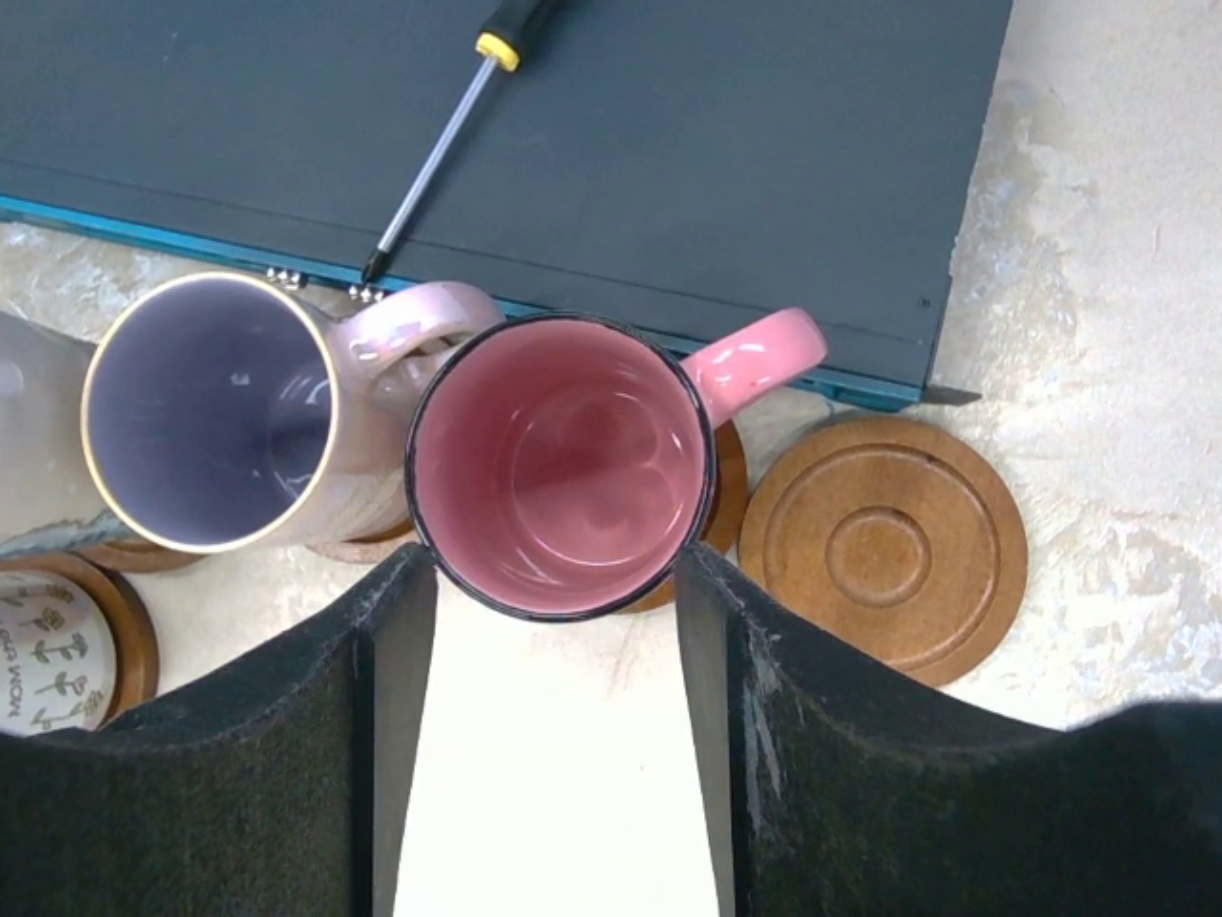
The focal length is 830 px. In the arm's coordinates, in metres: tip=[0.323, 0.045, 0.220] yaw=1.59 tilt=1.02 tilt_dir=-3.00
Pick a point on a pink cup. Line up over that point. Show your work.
Pink cup: pixel (562, 447)
Spot straight below the gripper: (658, 562)
Gap right in the image ≈ -0.036 m
Gap up in the image ≈ 0.047 m
Image right, in the arm's axes = (cos(yaw), sin(yaw)) = (cos(1.59), sin(1.59)) = (-0.019, 1.000)
Image up, in the arm's axes = (-sin(yaw), cos(yaw)) = (-1.000, -0.019)
Move = gap right * image right + gap up * image up = -0.036 * (-0.019, 1.000) + 0.047 * (-1.000, -0.019) = (-0.046, -0.037) m
Goal = tip + move = (0.323, 0.045) + (-0.046, -0.037) = (0.277, 0.008) m
Distance to move = sqrt((-0.046)^2 + (-0.037)^2) = 0.059 m
Already lined up (within 0.02 m)? 0.059 >= 0.02, so no
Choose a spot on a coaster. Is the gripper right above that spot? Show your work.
Coaster: pixel (883, 539)
Spot straight below the gripper: (658, 562)
Gap right in the image ≈ 0.090 m
Gap up in the image ≈ 0.008 m
Image right, in the arm's axes = (cos(yaw), sin(yaw)) = (cos(1.59), sin(1.59)) = (-0.019, 1.000)
Image up, in the arm's axes = (-sin(yaw), cos(yaw)) = (-1.000, -0.019)
Move = gap right * image right + gap up * image up = 0.090 * (-0.019, 1.000) + 0.008 * (-1.000, -0.019) = (-0.010, 0.090) m
Goal = tip + move = (0.323, 0.045) + (-0.010, 0.090) = (0.313, 0.135) m
Distance to move = sqrt((-0.010)^2 + 0.090^2) = 0.091 m
Lined up (within 0.02 m)? 0.091 >= 0.02, so no
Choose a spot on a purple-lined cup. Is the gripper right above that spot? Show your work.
Purple-lined cup: pixel (247, 396)
Spot straight below the gripper: (658, 562)
Gap right in the image ≈ -0.151 m
Gap up in the image ≈ 0.064 m
Image right, in the arm's axes = (cos(yaw), sin(yaw)) = (cos(1.59), sin(1.59)) = (-0.019, 1.000)
Image up, in the arm's axes = (-sin(yaw), cos(yaw)) = (-1.000, -0.019)
Move = gap right * image right + gap up * image up = -0.151 * (-0.019, 1.000) + 0.064 * (-1.000, -0.019) = (-0.061, -0.152) m
Goal = tip + move = (0.323, 0.045) + (-0.061, -0.152) = (0.262, -0.107) m
Distance to move = sqrt((-0.061)^2 + (-0.152)^2) = 0.164 m
Lined up (within 0.02 m)? 0.164 >= 0.02, so no
